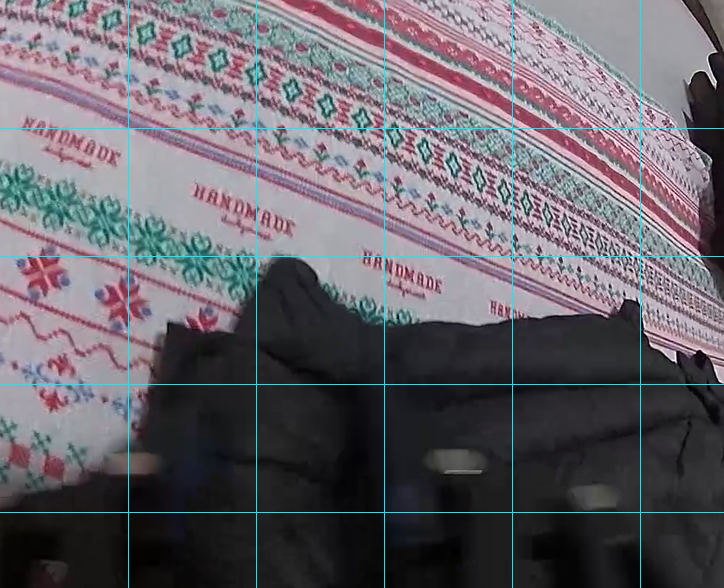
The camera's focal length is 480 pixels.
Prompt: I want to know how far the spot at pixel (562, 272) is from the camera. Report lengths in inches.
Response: 10 in

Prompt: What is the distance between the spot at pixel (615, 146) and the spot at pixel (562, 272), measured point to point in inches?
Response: 6 in

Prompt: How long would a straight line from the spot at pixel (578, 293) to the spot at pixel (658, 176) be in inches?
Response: 8 in

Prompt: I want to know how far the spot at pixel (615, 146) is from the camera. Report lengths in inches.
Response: 13 in

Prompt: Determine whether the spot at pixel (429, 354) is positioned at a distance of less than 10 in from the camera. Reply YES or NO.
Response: YES

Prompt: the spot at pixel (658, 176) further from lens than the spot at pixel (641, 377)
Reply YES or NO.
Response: YES

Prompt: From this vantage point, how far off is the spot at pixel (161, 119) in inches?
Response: 6 in

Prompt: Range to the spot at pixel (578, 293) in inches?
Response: 10 in

